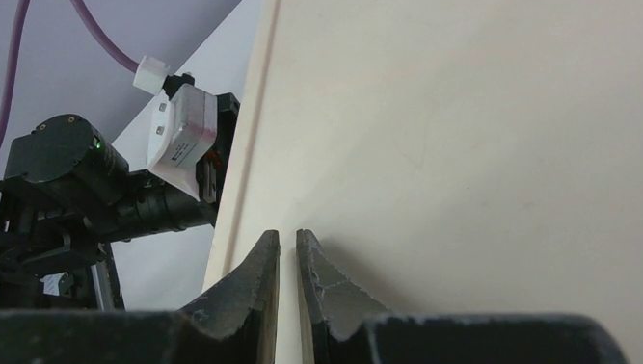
1. How far away from the viewer does the point at [51, 164] sit?
0.261 m
2. What's the distance from my viewpoint to the point at [25, 153]?
0.267 m
3. How far is the point at [625, 274] from me, looking through this camera?
0.112 m
4. What distance separates the point at [584, 38] from the camera?
0.139 m
5. What distance is the point at [372, 105] from the camera at?
0.165 m
